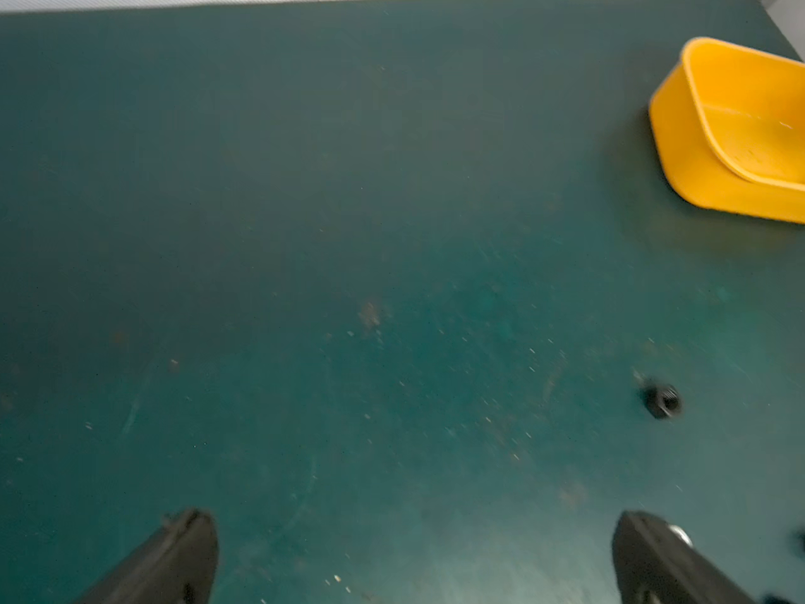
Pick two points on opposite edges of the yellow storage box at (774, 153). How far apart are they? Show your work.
Real span ≈ 17.2 cm
Edges: (763, 217), (791, 60)
Span in pixels = sqrt((791 - 763)^2 + (217 - 60)^2) = 159 px
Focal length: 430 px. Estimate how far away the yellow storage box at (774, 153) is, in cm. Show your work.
Depth = focal length * real span / span in pixels = 430 * 17.2 / 159 = 46.5 cm
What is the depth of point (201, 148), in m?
0.33
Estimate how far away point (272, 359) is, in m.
0.29
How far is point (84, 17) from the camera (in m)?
0.34
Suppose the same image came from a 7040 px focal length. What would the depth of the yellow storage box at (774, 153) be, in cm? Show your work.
Depth = focal length * real span / span in pixels = 7040 * 17.2 / 159 = 761.6 cm
